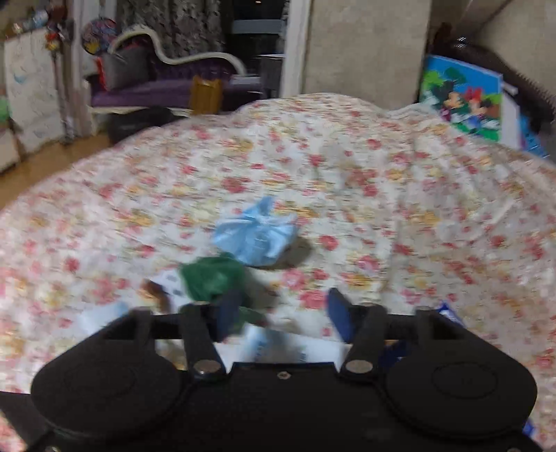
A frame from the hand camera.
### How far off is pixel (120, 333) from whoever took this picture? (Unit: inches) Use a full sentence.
Relative to the camera, pixel (120, 333) sits at a depth of 2.6 in.

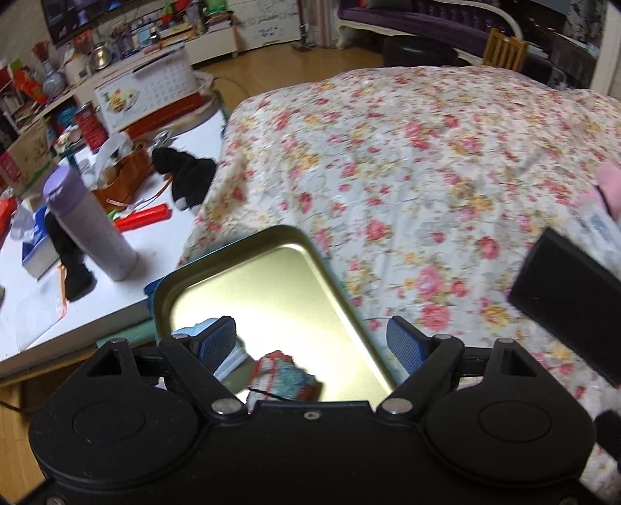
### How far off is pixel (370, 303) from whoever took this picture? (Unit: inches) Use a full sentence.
Relative to the camera, pixel (370, 303) sits at a depth of 10.4 in.

